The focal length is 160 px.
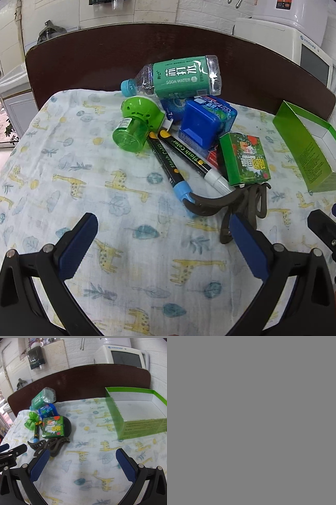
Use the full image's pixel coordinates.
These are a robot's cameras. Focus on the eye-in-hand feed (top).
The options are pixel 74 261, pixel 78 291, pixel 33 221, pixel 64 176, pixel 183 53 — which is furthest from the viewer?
pixel 183 53

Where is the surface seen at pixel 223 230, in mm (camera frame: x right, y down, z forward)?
(58, 65, 149)

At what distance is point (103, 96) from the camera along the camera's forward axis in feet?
0.928

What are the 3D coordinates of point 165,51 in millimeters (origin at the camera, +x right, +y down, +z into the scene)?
(-4, -212, 233)

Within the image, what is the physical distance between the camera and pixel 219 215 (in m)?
0.170

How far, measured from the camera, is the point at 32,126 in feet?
0.809

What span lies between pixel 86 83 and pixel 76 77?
0.032 metres

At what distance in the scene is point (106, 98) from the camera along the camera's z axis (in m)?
0.285

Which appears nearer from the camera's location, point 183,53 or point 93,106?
point 183,53

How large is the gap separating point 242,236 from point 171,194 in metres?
0.112

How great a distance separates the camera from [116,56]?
0.241 meters

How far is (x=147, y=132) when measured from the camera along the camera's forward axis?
223mm

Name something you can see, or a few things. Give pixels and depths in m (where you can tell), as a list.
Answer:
- blue box (206, 124): 0.185 m
- soda water bottle (180, 75)
- dark brown headboard (139, 52): 0.235 m
- small green box (243, 160): 0.160 m

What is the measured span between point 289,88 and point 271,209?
271 millimetres

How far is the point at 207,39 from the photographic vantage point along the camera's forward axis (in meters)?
0.206

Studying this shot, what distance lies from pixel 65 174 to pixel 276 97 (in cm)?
42.4

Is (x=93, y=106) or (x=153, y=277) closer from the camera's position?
(x=153, y=277)

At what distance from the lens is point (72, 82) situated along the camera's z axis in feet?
0.914
